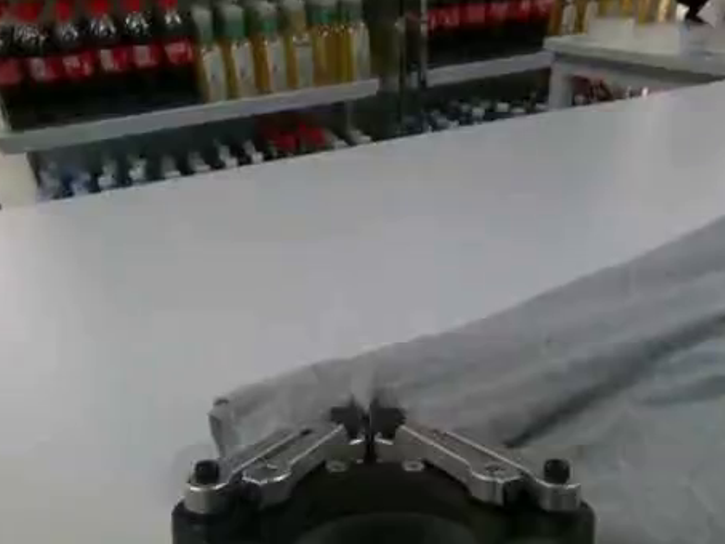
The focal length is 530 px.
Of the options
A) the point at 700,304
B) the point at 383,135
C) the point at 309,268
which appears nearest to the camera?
the point at 700,304

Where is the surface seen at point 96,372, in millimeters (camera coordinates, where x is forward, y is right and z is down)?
(278, -145, 55)

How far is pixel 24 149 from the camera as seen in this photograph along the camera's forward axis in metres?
1.113

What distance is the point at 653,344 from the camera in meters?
0.277

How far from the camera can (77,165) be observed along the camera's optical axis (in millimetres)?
1350

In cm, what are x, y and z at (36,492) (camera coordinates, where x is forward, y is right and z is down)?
(21.0, -13.7, 9.2)

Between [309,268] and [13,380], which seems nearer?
[13,380]

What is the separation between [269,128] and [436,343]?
1273 mm

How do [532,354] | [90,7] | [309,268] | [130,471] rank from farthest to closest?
[90,7], [309,268], [532,354], [130,471]

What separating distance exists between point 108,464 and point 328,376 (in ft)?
0.341

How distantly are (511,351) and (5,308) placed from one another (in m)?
0.325

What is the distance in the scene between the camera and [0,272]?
0.386 metres

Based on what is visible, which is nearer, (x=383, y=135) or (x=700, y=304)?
(x=700, y=304)

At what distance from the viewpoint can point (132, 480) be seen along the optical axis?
215mm

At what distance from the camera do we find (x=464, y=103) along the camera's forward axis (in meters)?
1.608

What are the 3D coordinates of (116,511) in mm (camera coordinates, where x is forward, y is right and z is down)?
(202, -98, 95)

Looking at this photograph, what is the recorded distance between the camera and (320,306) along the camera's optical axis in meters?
0.326

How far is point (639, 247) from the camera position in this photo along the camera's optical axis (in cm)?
37.0

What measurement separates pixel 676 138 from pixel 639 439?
46.4 cm

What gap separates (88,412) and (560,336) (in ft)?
0.802

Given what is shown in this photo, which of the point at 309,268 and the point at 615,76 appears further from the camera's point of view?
the point at 615,76

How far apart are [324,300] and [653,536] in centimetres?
20.8

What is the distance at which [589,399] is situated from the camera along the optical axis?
245 mm
